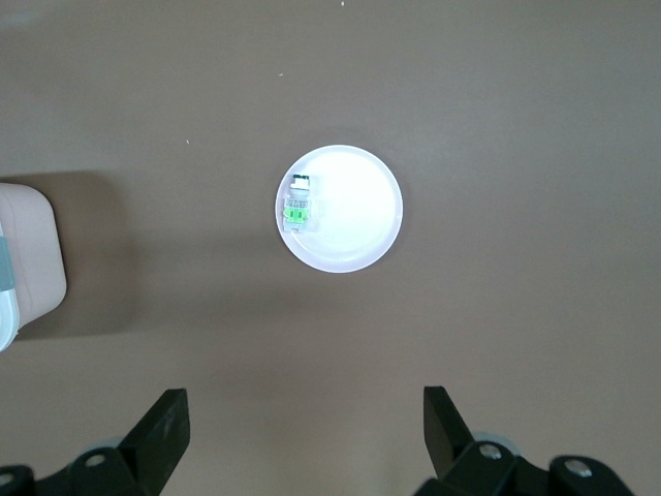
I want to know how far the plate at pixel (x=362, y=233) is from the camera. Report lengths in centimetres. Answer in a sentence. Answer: The depth of the plate at pixel (x=362, y=233) is 59.6 cm.
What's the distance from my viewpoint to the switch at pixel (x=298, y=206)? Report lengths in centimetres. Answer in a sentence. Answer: The estimated depth of the switch at pixel (x=298, y=206) from the camera is 56.9 cm.
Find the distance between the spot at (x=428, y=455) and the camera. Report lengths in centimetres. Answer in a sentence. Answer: The distance from the camera to the spot at (x=428, y=455) is 65.5 cm.
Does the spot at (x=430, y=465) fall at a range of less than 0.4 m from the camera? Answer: no
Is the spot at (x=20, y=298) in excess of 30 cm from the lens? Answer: yes
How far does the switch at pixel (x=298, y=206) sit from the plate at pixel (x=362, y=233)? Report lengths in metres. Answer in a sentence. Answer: Taking depth into account, the plate at pixel (x=362, y=233) and the switch at pixel (x=298, y=206) are 0.102 m apart.
